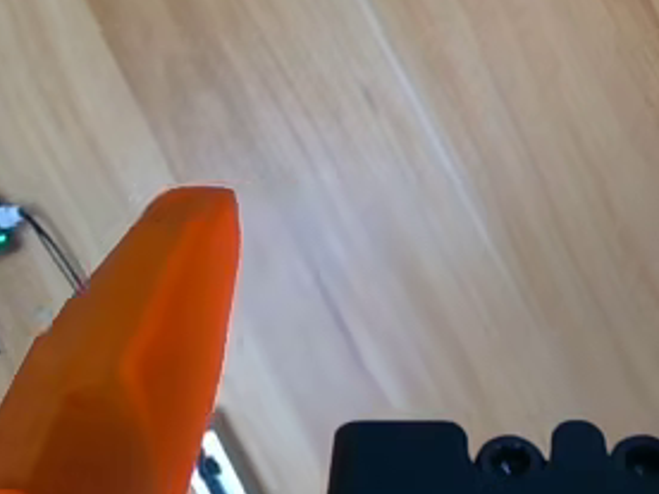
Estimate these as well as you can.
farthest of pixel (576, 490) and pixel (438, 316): Pixel (438, 316).
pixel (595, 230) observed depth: 0.330 m.
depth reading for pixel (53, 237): 0.358 m.
